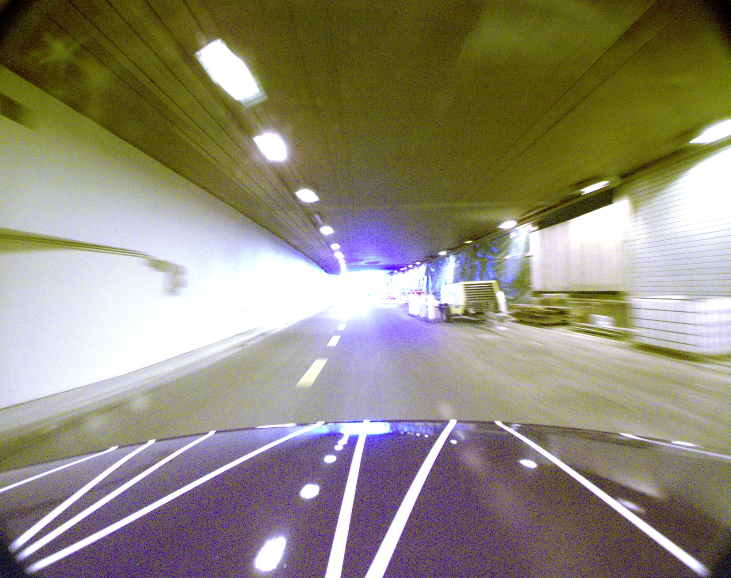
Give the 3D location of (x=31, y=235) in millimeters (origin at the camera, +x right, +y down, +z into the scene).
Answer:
(-4509, -760, 3450)

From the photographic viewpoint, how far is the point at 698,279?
219 inches

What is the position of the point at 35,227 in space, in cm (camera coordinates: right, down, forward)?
(-452, -87, 350)

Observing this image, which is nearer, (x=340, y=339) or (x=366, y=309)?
(x=340, y=339)

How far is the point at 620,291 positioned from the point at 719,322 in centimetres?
278

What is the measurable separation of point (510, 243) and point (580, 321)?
5.34m

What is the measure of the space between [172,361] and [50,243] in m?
3.22

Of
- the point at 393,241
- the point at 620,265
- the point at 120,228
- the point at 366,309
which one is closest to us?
the point at 120,228

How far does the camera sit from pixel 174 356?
599 cm

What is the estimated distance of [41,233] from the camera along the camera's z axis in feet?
11.7

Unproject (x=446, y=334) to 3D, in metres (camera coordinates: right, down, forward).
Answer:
(2.75, 1.47, 8.83)

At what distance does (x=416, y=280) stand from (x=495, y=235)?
17794 millimetres

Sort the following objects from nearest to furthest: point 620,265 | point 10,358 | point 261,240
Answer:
point 10,358 → point 620,265 → point 261,240

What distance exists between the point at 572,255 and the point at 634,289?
222 centimetres

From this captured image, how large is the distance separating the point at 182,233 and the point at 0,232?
3.18m

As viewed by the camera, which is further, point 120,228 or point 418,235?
point 418,235

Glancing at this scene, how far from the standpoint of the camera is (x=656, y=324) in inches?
208

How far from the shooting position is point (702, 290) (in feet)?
18.1

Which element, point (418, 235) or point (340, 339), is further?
point (418, 235)

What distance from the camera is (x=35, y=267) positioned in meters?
3.70

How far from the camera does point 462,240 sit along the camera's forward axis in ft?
52.1

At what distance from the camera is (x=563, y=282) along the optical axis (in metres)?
9.29

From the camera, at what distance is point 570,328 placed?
859cm
